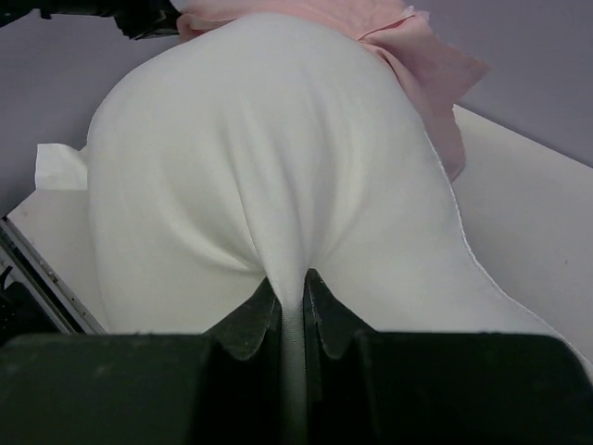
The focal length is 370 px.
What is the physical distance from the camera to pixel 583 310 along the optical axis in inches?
19.48

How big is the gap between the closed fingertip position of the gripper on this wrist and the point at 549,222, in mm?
562

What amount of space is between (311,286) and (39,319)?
2.177ft

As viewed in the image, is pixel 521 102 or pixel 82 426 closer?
pixel 82 426

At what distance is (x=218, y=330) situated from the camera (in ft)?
0.269

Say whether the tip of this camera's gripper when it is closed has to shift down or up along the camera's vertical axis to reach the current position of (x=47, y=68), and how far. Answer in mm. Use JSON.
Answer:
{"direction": "up", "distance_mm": 301}

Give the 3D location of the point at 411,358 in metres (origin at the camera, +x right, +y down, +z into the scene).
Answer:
(0.010, 0.012, 0.032)

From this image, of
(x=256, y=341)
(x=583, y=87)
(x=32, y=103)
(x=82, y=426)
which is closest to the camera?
(x=82, y=426)

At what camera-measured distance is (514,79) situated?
563 mm

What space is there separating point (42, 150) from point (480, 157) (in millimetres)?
622

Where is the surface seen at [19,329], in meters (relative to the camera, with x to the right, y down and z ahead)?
(-0.431, 0.170, 0.566)

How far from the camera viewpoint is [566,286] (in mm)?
510

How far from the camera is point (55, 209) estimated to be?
71.0 centimetres

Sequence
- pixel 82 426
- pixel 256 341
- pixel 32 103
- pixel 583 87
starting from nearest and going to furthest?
pixel 82 426, pixel 256 341, pixel 583 87, pixel 32 103

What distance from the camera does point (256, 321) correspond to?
0.287 ft

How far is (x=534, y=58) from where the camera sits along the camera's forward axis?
0.517m

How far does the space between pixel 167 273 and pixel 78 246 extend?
0.604 meters

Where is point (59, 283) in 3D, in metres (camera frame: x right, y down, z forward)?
(-0.416, 0.110, 0.640)

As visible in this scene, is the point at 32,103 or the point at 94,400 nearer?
the point at 94,400

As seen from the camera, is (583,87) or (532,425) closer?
(532,425)

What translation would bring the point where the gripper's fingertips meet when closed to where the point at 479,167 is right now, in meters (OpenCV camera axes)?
(0.312, -0.109, 0.457)

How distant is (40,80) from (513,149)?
2.802 ft

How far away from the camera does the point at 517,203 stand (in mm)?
570

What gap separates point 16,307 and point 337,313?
71.5 cm

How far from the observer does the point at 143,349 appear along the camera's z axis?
33mm

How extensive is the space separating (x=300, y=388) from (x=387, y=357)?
74 millimetres

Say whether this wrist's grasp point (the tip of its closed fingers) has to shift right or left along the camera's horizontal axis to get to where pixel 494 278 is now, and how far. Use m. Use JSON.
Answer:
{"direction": "right", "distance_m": 0.295}
